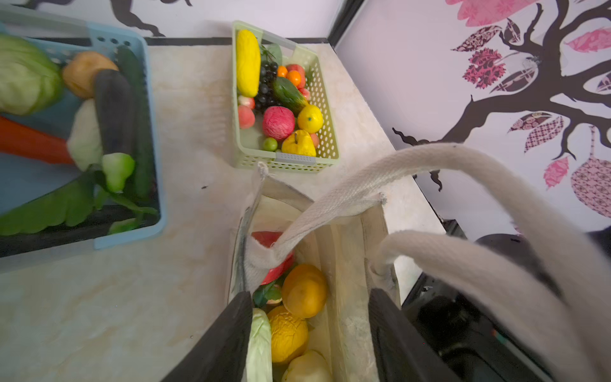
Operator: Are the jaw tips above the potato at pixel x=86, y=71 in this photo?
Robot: no
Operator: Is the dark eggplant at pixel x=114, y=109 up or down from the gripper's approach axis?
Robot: up
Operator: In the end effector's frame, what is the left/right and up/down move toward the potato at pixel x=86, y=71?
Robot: left: 0.289 m; up: 0.083 m
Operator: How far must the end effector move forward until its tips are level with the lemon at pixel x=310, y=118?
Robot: ~0.368 m
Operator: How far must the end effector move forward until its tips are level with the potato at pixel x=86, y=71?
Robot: ~0.253 m
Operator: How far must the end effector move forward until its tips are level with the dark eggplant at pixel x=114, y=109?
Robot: ~0.210 m
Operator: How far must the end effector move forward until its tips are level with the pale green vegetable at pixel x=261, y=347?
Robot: ~0.081 m
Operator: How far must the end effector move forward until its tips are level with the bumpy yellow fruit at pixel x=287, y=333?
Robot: ~0.109 m
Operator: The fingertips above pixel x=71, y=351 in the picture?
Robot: yes
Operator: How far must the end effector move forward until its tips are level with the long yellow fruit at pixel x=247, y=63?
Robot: ~0.404 m
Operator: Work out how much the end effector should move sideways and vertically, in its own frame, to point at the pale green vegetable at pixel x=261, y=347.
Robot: left: 0.054 m; down: 0.186 m
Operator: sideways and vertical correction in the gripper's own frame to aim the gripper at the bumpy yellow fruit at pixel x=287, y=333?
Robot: left: 0.027 m; down: 0.211 m
